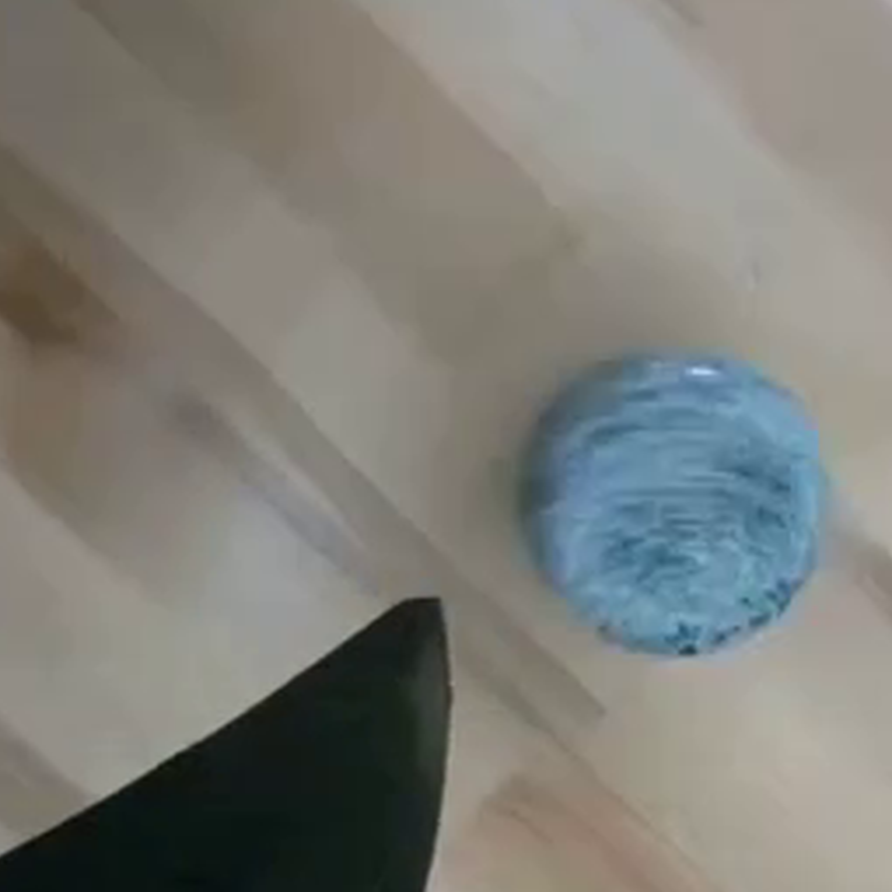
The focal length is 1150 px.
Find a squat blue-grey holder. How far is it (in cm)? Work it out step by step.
Pixel: (676, 501)
Edge pixels: (522, 505), (823, 505)
Apparent span = 823 - 522 = 301 px
Actual span ≈ 6.5 cm
Distance = focal length · actual span / apparent span = 1150 · 6.5 / 301 = 24.8 cm
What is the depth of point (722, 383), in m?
0.249
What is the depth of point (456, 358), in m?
0.264
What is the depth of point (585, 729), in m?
0.276
